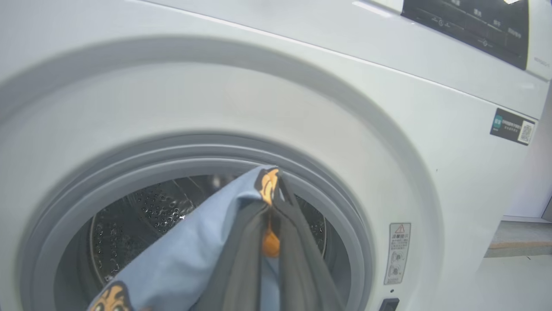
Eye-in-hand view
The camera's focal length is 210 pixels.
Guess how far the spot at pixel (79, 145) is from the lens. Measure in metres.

About 0.144 metres from the camera.

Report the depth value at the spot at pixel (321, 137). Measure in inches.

I'd say 6.9 inches.

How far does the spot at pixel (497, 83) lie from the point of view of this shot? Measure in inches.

7.4 inches from the camera.

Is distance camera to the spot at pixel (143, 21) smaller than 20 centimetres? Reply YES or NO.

YES

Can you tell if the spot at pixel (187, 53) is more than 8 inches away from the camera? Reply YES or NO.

NO

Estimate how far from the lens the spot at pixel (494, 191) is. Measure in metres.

I'd estimate 0.213 metres.

